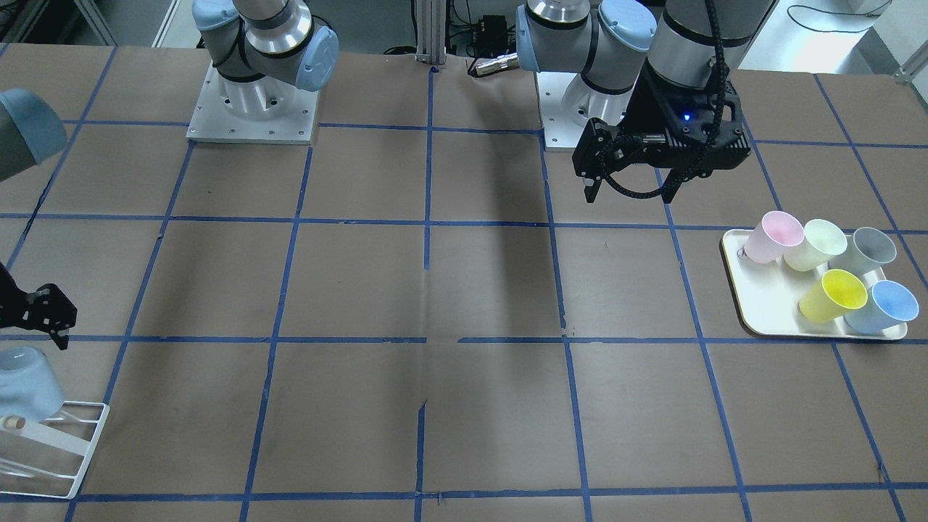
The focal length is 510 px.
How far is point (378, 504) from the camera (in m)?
0.72
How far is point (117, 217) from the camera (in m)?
0.94
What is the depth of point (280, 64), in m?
0.88
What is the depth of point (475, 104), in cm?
113.8
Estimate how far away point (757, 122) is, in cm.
114.6
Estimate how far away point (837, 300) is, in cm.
84.7
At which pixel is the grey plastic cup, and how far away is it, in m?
(868, 248), 0.917 m
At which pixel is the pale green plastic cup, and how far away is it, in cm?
(823, 240), 93.0 cm
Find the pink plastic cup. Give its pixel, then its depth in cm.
(776, 231), 94.2 cm
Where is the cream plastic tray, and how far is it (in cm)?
(767, 294), 92.2 cm
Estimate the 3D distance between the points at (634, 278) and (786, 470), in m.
0.38
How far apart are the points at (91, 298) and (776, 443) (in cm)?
115.5
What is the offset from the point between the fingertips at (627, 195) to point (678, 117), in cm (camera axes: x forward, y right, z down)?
-17.1, -1.2, -4.2
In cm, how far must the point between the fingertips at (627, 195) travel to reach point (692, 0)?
23.9
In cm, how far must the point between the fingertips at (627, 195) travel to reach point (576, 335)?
33.7
